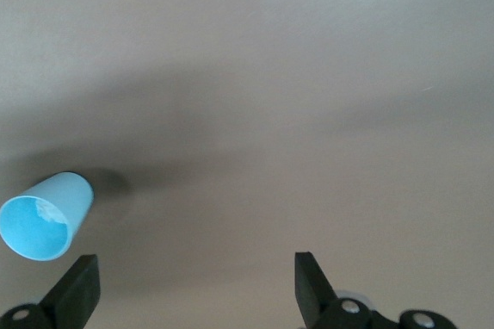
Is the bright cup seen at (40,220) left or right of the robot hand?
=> left
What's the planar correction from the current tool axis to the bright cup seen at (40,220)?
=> 189 mm left and 59 mm down
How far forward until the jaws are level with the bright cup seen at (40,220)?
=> ~201 mm
